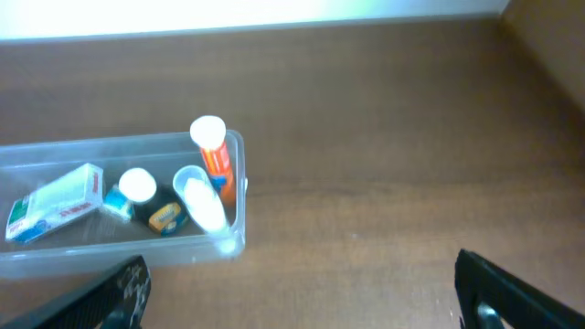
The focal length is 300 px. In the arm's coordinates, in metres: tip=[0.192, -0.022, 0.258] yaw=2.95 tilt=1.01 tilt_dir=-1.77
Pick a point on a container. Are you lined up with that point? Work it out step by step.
Container: at (27, 260)
Spot straight below the gripper: below the picture
Error right in the picture ~ -0.276 m
Error up in the picture ~ 0.061 m
Picture right, in the arm's axes = (cos(yaw), sin(yaw)) = (cos(2.95), sin(2.95)) = (-0.982, 0.190)
Picture up, in the arm's axes = (-sin(yaw), cos(yaw)) = (-0.190, -0.982)
Move = error right * picture right + error up * picture up = -0.276 * (-0.982, 0.190) + 0.061 * (-0.190, -0.982) = (0.259, -0.112) m
Goal = tip + move = (0.192, -0.022) + (0.259, -0.112) = (0.451, -0.134) m
Length of the move = sqrt(0.259**2 + (-0.112)**2) = 0.282 m
Lined up (within 0.02 m)? 0.282 >= 0.02, so no
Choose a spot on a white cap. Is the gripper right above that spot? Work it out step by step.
White cap: at (207, 127)
Spot straight below the gripper: below the picture
Error right in the picture ~ -0.081 m
Error up in the picture ~ 0.169 m
Picture right, in the arm's axes = (cos(yaw), sin(yaw)) = (cos(2.95), sin(2.95)) = (-0.982, 0.190)
Picture up, in the arm's axes = (-sin(yaw), cos(yaw)) = (-0.190, -0.982)
Move = error right * picture right + error up * picture up = -0.081 * (-0.982, 0.190) + 0.169 * (-0.190, -0.982) = (0.047, -0.181) m
Goal = tip + move = (0.192, -0.022) + (0.047, -0.181) = (0.239, -0.203) m
Length of the move = sqrt(0.047**2 + (-0.181)**2) = 0.187 m
Lined up (within 0.02 m)? 0.187 >= 0.02, so no
